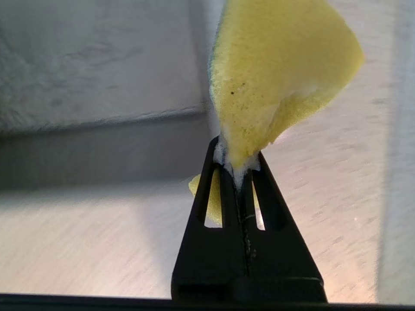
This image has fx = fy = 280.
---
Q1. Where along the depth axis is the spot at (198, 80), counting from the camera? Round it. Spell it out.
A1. Thirty-five centimetres

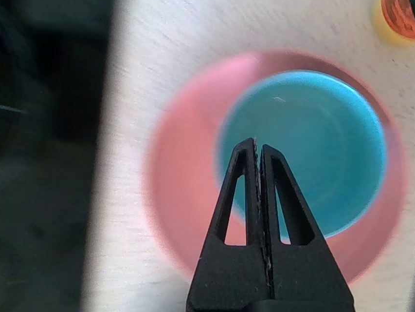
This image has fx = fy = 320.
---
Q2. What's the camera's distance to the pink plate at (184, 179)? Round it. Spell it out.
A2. Twenty-five centimetres

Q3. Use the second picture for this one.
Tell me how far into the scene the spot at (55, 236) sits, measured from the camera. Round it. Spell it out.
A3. Twenty-seven centimetres

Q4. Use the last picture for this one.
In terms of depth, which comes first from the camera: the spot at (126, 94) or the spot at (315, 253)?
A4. The spot at (315, 253)

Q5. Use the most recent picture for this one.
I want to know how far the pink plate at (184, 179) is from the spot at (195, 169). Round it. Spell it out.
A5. One centimetre

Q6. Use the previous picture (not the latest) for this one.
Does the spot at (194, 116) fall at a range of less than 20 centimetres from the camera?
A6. No

